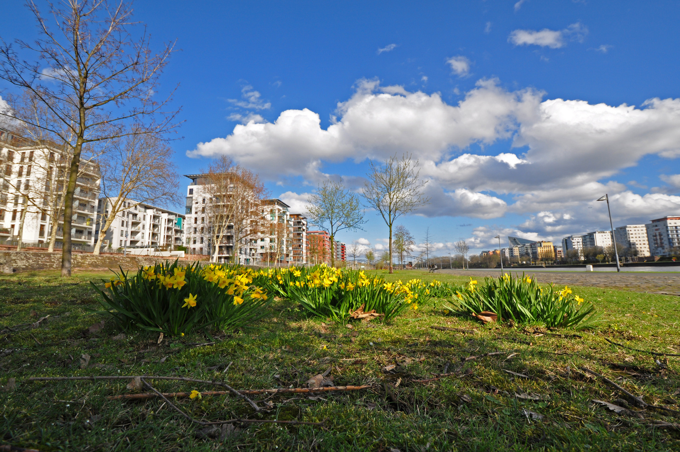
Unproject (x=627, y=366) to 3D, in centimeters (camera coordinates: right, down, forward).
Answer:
(214, 105, 224)

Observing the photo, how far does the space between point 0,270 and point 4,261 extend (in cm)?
82

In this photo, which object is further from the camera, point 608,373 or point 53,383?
point 608,373

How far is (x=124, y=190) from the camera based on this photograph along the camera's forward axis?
21844 mm

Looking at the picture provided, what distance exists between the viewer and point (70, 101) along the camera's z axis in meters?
9.86

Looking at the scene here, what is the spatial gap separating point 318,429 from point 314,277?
3.04 meters

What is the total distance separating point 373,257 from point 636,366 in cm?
5164

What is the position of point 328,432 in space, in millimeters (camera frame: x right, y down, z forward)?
(-53, 921, 1351)

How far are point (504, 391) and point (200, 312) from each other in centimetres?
262

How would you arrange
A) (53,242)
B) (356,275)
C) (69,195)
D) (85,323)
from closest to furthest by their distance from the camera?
(85,323)
(356,275)
(69,195)
(53,242)

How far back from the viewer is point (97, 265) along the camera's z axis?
15148 mm

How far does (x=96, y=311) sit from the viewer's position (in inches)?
118

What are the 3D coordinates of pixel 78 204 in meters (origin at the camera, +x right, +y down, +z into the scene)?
(-43.78, -3.53, 50.53)

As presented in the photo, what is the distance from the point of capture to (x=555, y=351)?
260 cm

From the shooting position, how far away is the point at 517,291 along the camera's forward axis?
394 centimetres

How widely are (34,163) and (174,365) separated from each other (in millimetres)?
25713

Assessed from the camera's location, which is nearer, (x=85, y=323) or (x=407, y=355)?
(x=407, y=355)

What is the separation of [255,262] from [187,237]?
31.0 meters

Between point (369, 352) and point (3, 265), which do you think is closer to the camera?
point (369, 352)

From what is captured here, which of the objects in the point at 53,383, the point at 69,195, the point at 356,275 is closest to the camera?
the point at 53,383

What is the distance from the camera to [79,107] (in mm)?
9836

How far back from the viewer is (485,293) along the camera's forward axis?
432 cm

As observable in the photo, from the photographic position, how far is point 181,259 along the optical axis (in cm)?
2864
